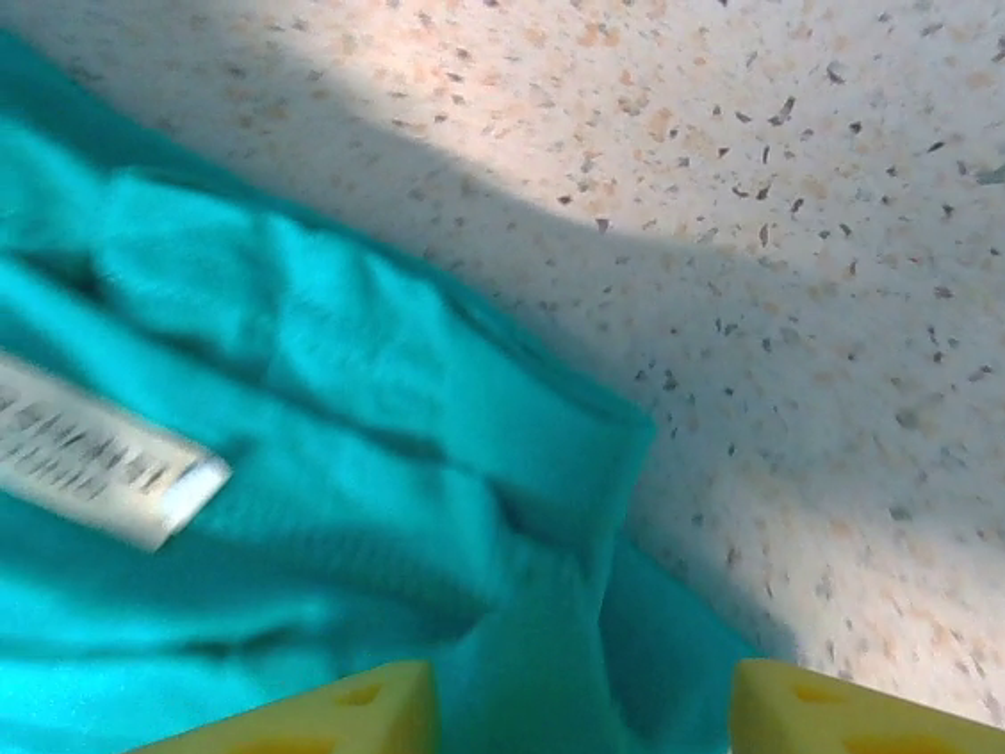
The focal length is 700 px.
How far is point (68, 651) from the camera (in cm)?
9.8
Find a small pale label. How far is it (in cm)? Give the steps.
Location: (81, 458)
Opposite edges: (64, 516), (117, 409)
Size in pixels = √((117 − 64)² + (516 − 409)²) = 119 px
Physical size ≈ 1.7 cm
Depth = focal length × physical size ÷ size in pixels = 700 × 1.7 ÷ 119 = 10.0 cm
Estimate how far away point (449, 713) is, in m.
0.09
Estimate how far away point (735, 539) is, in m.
0.13
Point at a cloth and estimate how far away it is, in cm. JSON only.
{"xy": [424, 498], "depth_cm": 11.5}
